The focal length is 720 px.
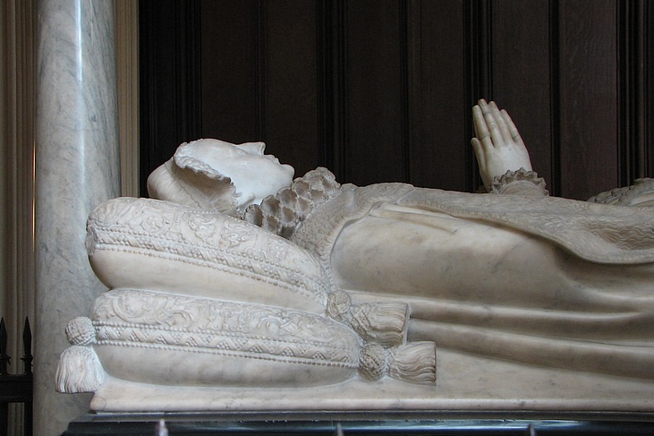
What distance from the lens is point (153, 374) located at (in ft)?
4.69

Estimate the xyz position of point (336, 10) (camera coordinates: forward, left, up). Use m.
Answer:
(3.39, -0.05, 0.98)

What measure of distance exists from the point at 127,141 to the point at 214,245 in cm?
190

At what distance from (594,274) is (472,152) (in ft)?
5.90

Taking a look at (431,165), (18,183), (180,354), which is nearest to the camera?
(180,354)

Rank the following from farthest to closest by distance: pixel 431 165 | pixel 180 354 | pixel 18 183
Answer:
1. pixel 431 165
2. pixel 18 183
3. pixel 180 354

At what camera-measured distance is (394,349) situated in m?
1.53

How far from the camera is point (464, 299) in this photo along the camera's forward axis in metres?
1.60

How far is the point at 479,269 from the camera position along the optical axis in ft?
5.13

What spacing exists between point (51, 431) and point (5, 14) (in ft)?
5.71

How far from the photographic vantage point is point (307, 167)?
3.40 metres

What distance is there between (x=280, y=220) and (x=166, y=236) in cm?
39

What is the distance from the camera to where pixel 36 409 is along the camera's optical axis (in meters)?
1.84

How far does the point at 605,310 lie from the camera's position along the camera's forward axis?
152cm

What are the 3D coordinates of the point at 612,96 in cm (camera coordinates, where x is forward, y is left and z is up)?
(317, -126, 54)

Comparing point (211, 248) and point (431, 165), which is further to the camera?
point (431, 165)

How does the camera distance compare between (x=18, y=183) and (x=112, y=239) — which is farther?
(x=18, y=183)

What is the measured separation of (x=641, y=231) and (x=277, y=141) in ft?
6.93

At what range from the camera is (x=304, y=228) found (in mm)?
1747

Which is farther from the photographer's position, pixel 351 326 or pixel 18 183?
pixel 18 183

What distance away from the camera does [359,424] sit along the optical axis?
137cm

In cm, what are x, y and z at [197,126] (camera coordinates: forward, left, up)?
(341, 61, 43)

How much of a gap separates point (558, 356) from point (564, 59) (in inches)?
80.4
